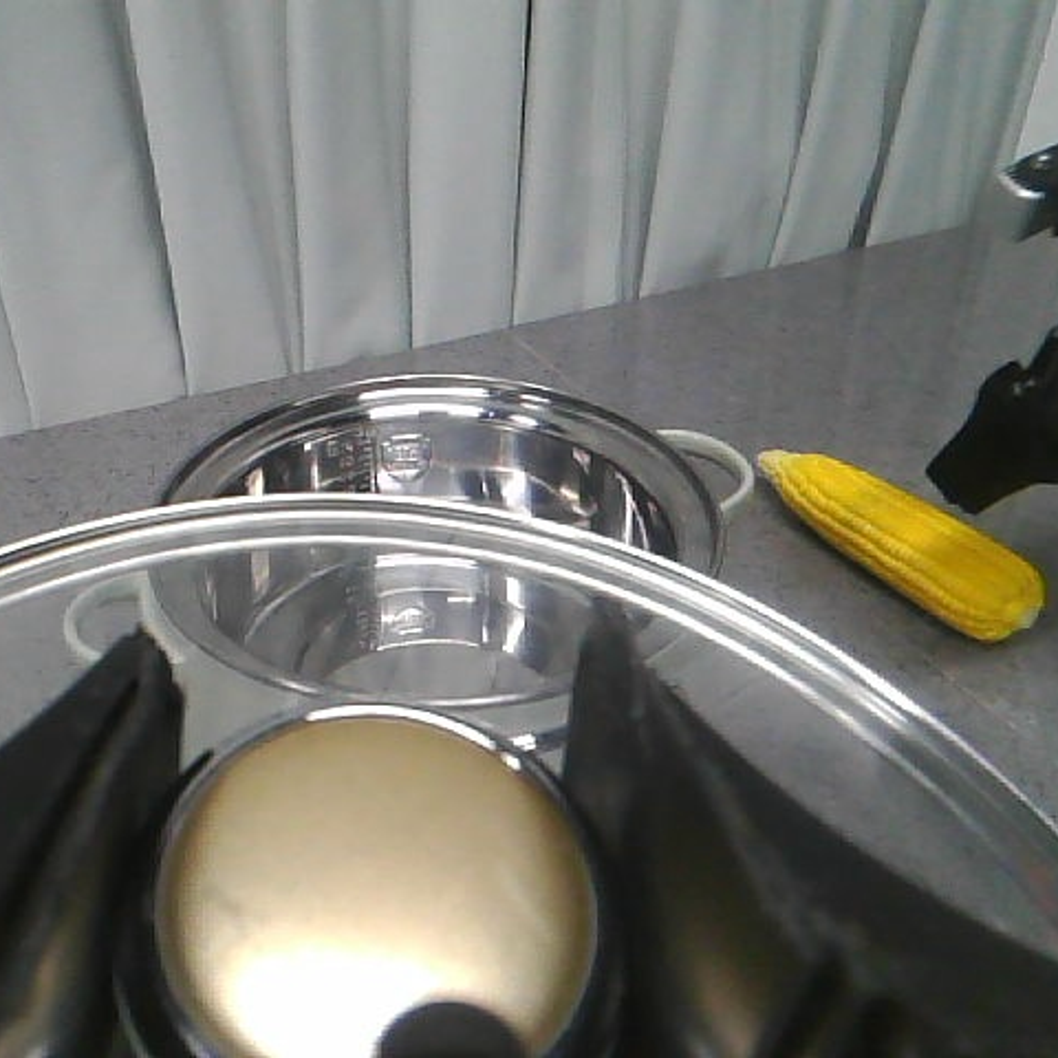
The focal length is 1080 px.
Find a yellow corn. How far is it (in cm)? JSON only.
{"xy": [931, 556], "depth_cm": 56.4}
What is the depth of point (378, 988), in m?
0.09
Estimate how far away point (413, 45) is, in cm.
76.5
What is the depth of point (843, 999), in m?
0.07
